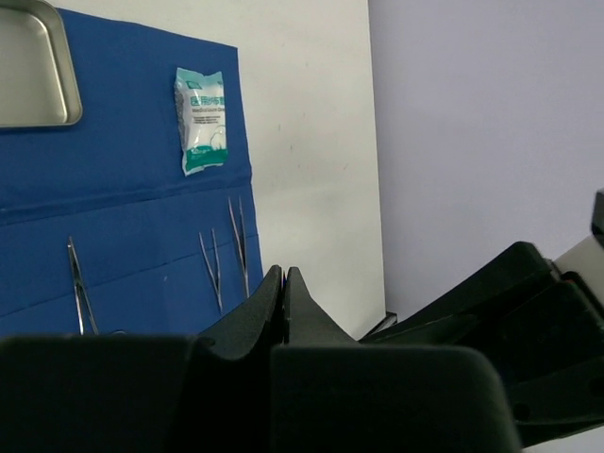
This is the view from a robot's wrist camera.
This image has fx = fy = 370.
What's the packet at [201, 121]'s width? Tell me briefly.
The packet at [201, 121] is roughly 48 mm across.
How far does the tray at [28, 65] lie from the point of view of this shot? Tell me briefly.
From the viewpoint of this photo, the tray at [28, 65] is 280 mm away.
Estimate the camera's range to the packet at [201, 121]. Tell me briefly.
The packet at [201, 121] lies at roughly 375 mm from the camera.
Tell me how long the packet at [201, 121] is, end to end. Tell me briefly.
The longest visible dimension of the packet at [201, 121] is 97 mm.
